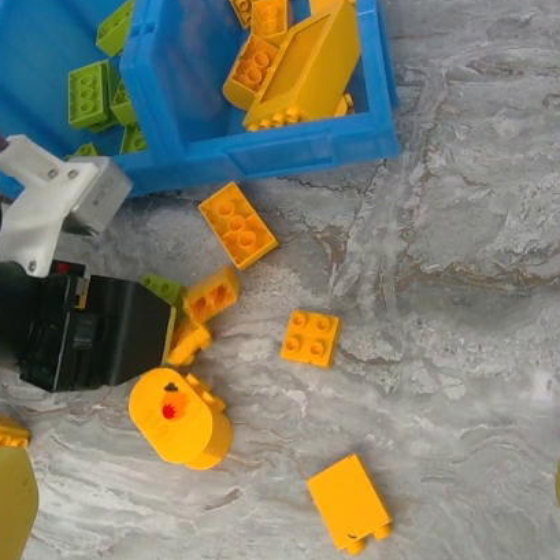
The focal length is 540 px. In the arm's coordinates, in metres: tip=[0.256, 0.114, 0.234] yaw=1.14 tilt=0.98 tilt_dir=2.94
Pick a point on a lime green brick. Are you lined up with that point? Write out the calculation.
Lime green brick: at (119, 106)
Where the gripper would land if it went straight down: (434, 523)
Offset right in the picture ≈ -0.202 m
Offset up in the picture ≈ 0.313 m
Picture right, in the arm's axes = (cos(yaw), sin(yaw)) = (cos(1.14), sin(1.14)) = (0.418, 0.909)
Picture up, in the arm's axes = (-sin(yaw), cos(yaw)) = (-0.909, 0.418)
Move = offset right * picture right + offset up * picture up = -0.202 * (0.418, 0.909) + 0.313 * (-0.909, 0.418) = (-0.369, -0.053) m
New position = tip + move = (0.256, 0.114) + (-0.369, -0.053) = (-0.113, 0.061) m
Distance to move = sqrt((-0.369)^2 + (-0.053)^2) = 0.373 m
Lined up (within 0.02 m)? 0.373 >= 0.02, so no
